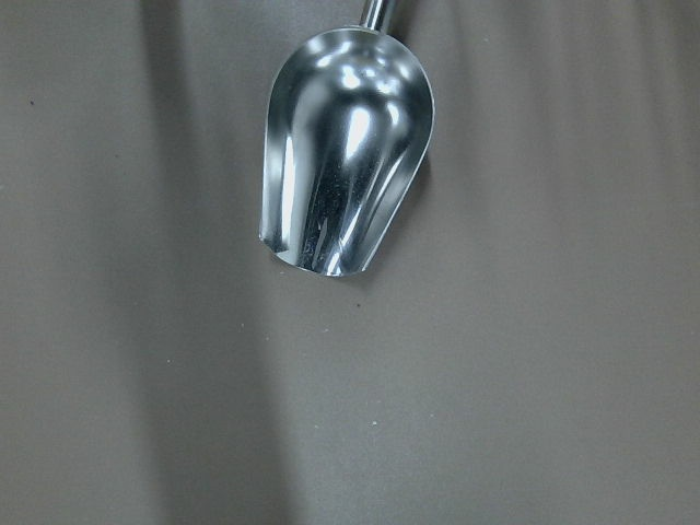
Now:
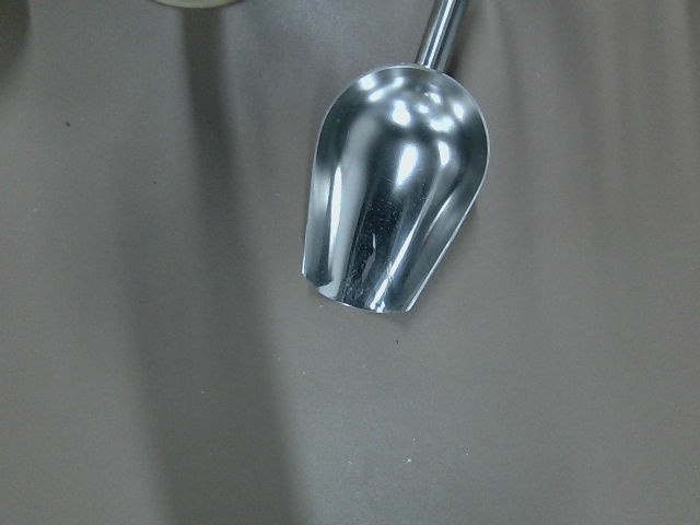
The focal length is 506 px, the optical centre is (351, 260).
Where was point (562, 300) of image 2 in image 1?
[519, 260]
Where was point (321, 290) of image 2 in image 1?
[280, 256]
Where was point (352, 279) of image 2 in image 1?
[311, 245]
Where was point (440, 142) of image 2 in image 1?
[389, 105]
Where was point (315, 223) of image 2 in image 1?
[271, 188]
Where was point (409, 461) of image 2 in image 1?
[374, 423]
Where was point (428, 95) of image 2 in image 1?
[375, 59]
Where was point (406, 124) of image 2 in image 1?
[355, 88]
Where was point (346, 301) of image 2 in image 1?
[305, 266]
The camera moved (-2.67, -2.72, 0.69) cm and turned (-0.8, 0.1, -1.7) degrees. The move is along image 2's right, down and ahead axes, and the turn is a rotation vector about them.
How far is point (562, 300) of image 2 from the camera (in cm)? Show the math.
Match in image 1: (519, 260)
Lens distortion: small
Without the rotation = (519, 260) rotated by (0.8, -0.1, 1.7) degrees = (518, 258)
Shift in x = 518 - 562 = -44 px
Pixels from centre = 518 - 351 = 167 px
Depth = (focal length * move right - pixels from centre * move ahead) / shift = (506 * (-2.67) - 167 * 0.69) / (-44) = (-1351.02 - 115.23) / (-44) = -1466.25 / (-44) = 33.3 cm
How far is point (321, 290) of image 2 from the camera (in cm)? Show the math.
Match in image 1: (280, 256)
Lens distortion: small
Without the rotation = (280, 256) rotated by (0.8, -0.1, 1.7) degrees = (279, 247)
Shift in y = 247 - 290 = -43 px
Pixels from centre = 247 - 260 = -13 px
Depth = (focal length * move down - pixels from centre * move ahead) / shift = (506 * (-2.72) - (-13) * 0.69) / (-43) = (-1376.32 - (-8.97)) / (-43) = -1367.35 / (-43) = 31.8 cm
